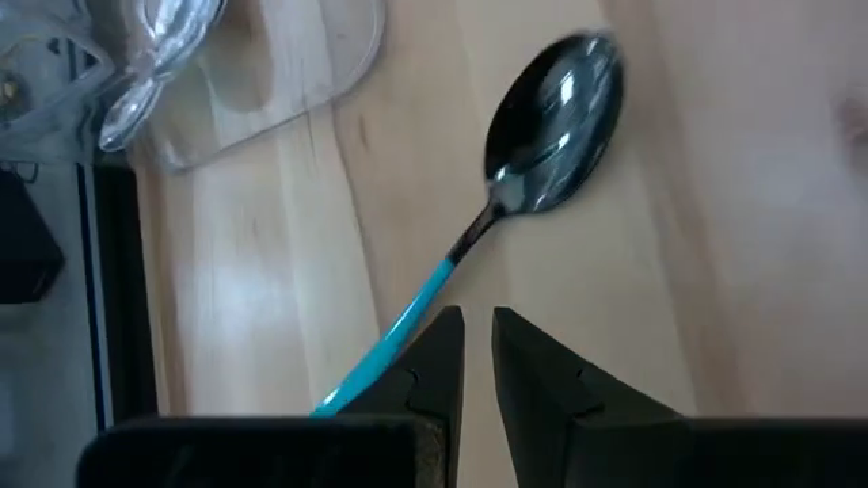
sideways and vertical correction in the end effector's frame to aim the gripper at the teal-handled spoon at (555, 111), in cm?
Go 2.1 cm right and 5.0 cm up.
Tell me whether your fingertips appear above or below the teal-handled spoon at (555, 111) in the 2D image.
The fingertips appear below the teal-handled spoon at (555, 111) in the 2D image.
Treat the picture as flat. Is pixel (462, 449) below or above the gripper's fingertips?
Pixel (462, 449) appears below the gripper's fingertips in the picture.
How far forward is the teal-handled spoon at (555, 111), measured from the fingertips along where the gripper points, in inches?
Around 1.0 in to go.
